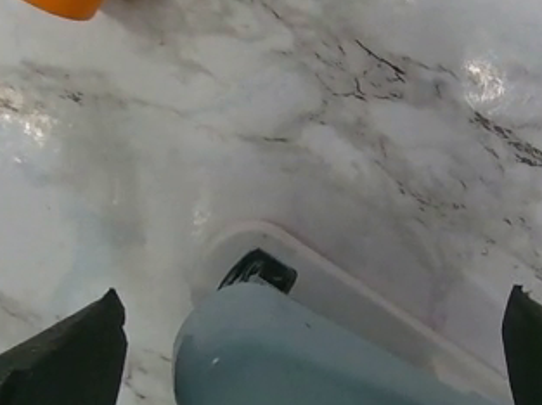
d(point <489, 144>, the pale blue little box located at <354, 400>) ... 2.8 in.
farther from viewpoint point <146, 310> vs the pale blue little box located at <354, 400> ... Point <146, 310>.
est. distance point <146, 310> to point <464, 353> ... 3.4 in.
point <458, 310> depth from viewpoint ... 6.9 in.
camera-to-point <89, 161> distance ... 6.6 in.
